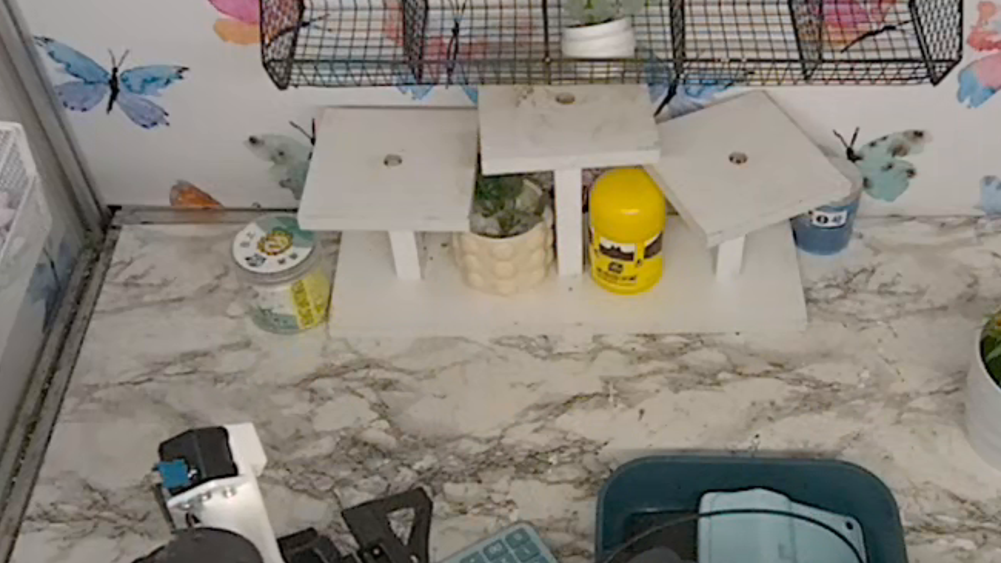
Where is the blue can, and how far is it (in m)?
(826, 231), 1.174 m
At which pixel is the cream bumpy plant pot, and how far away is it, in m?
(510, 233), 1.130 m
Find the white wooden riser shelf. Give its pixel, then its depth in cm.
(605, 214), 108.7 cm
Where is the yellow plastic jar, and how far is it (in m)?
(626, 203), 1.077 m
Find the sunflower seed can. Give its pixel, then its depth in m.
(291, 269), 1.080 m
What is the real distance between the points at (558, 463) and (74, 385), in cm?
46.4
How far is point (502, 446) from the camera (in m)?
1.051
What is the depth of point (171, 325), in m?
1.151
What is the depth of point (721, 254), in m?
1.142
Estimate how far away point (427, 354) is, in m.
1.125
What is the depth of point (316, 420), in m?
1.072
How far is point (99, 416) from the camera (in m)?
1.078
